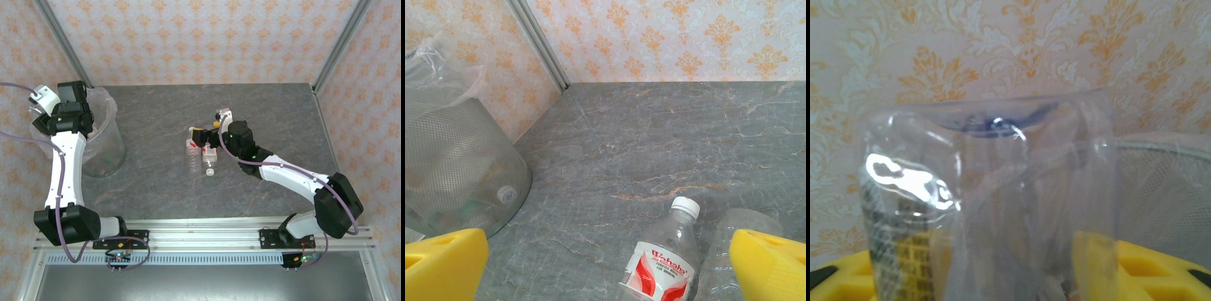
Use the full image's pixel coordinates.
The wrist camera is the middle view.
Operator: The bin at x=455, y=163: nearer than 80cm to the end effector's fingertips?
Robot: yes
